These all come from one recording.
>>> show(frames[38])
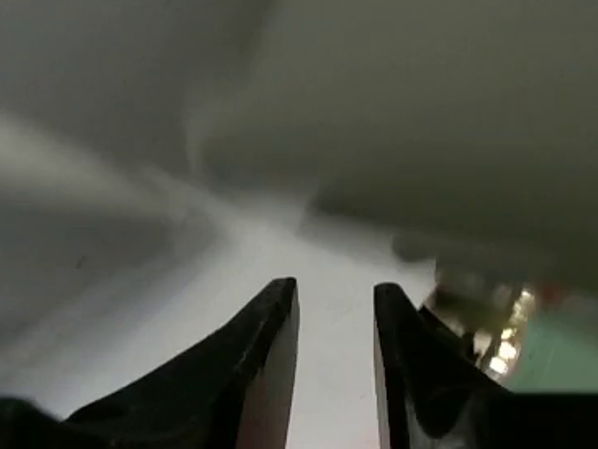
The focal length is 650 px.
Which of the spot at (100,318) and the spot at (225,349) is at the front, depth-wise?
the spot at (225,349)
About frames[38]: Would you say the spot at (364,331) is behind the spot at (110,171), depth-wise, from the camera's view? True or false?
true
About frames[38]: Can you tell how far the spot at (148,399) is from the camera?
8.2 cm
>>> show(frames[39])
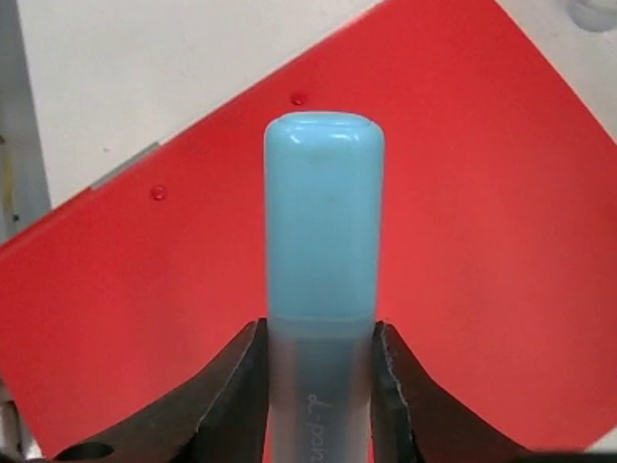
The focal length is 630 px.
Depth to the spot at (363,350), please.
13.3 cm
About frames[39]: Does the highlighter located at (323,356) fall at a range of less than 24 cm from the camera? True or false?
true
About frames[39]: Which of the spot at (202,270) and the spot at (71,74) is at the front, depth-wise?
the spot at (202,270)
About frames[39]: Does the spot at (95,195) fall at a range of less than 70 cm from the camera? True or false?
true
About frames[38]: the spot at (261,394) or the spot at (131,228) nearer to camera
the spot at (261,394)
